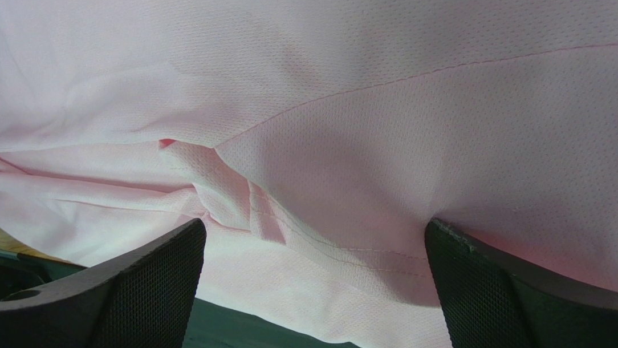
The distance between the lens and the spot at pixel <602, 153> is 11.0 centimetres.
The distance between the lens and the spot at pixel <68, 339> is 6.8 centimetres.
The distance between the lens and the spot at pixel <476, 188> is 12.9 centimetres.
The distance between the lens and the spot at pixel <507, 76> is 11.0 centimetres.
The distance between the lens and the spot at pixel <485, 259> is 9.5 centimetres.
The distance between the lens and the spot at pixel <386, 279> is 15.8 centimetres.
